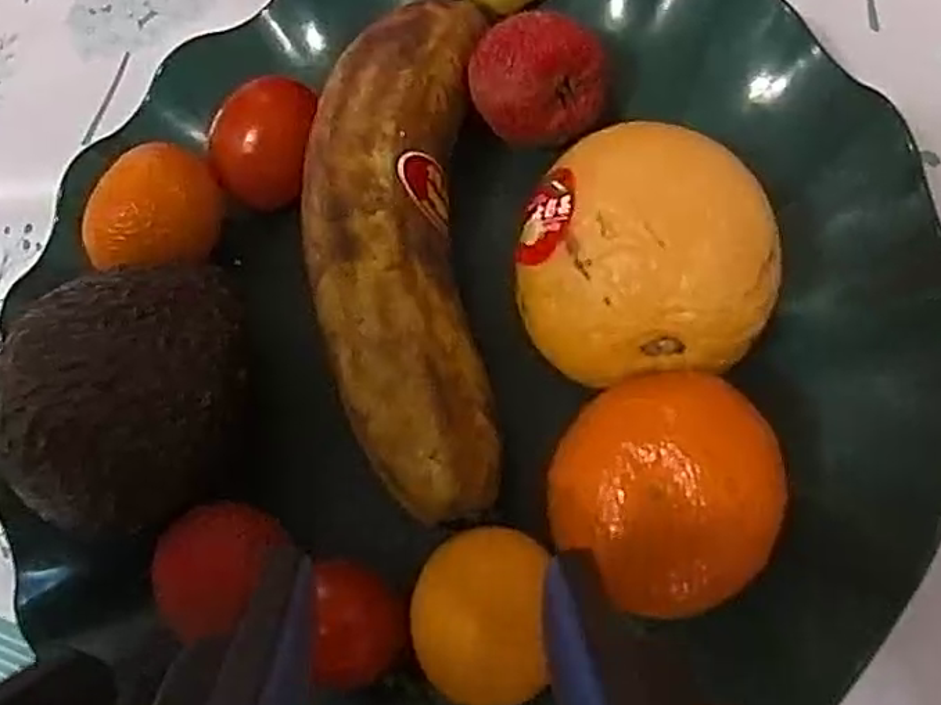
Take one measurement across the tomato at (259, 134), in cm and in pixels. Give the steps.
Actual size ≈ 3.5 cm
Edge pixels: (246, 204), (270, 77)
Apparent size = sqrt((270 - 246)^2 + (204 - 77)^2) = 129 px
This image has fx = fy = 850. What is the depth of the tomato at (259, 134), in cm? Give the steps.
Distance = focal length * actual size / apparent size = 850 * 3.5 / 129 = 23.1 cm
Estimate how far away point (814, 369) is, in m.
0.165
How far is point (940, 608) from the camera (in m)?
0.152
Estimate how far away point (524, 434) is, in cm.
18.7
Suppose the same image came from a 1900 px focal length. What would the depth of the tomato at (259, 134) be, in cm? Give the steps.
Distance = focal length * actual size / apparent size = 1900 * 3.5 / 129 = 51.6 cm
